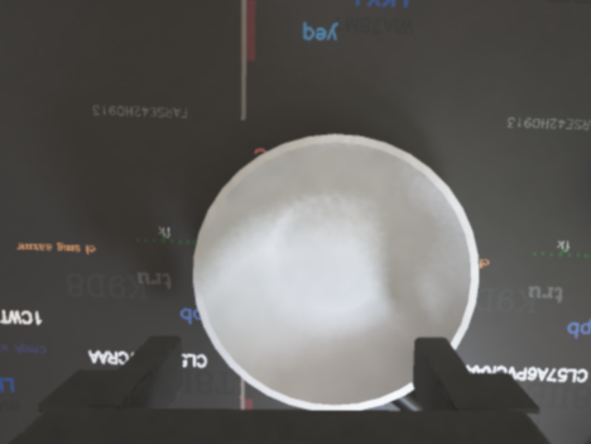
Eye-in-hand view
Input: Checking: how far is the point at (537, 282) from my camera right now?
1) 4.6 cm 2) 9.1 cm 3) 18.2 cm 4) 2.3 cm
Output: 3
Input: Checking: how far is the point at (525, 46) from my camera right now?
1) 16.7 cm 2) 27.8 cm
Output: 1
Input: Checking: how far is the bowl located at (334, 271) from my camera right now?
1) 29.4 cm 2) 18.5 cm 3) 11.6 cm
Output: 2
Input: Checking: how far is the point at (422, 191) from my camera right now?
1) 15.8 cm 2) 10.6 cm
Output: 1
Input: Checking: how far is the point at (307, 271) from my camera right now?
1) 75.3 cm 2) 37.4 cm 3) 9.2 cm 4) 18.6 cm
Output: 4
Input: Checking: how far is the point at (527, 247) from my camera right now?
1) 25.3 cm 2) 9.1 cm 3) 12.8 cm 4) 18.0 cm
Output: 4
